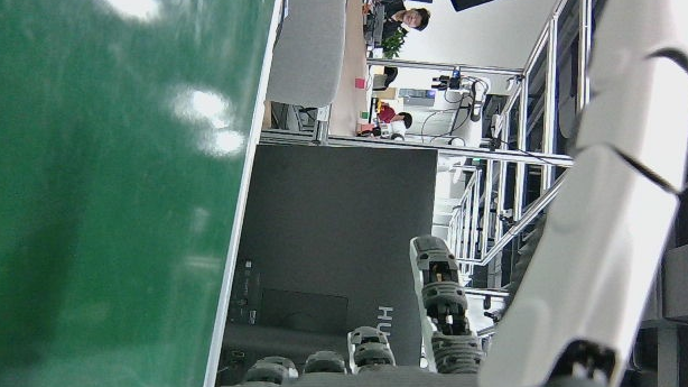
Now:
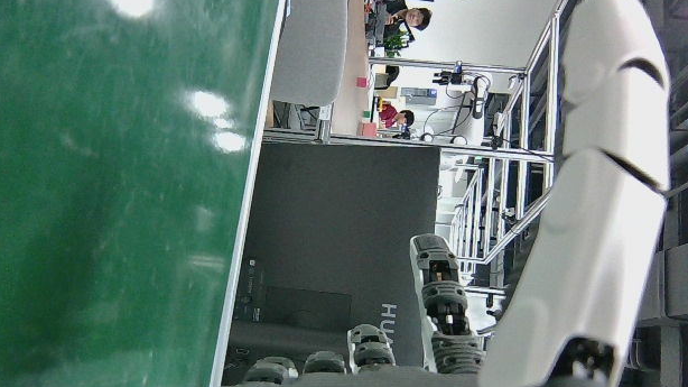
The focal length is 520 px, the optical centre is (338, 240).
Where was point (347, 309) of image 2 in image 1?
[345, 311]
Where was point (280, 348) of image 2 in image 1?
[277, 350]
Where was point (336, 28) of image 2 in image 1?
[334, 29]
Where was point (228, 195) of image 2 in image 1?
[223, 196]
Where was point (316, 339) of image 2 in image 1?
[313, 341]
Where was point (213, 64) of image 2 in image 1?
[208, 64]
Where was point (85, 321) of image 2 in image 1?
[77, 322]
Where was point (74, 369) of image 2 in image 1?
[65, 371]
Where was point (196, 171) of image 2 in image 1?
[191, 171]
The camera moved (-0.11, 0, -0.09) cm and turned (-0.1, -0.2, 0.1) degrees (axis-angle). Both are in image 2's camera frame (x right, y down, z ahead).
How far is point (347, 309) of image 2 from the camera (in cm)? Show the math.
Match in image 1: (345, 311)
Lens distortion: small
Without the rotation = (345, 311) rotated by (0.1, 0.2, -0.1) degrees = (347, 310)
Disparity in y = 310 − 309 = 1 px, too small to triangulate
Depth by eye ≈ 69.2 cm
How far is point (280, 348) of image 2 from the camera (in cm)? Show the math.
Match in image 1: (277, 350)
Lens distortion: small
Without the rotation = (277, 350) rotated by (0.1, 0.2, -0.1) degrees = (279, 349)
Disparity in x = 279 − 280 = -1 px, too small to triangulate
Depth by eye ≈ 62.4 cm
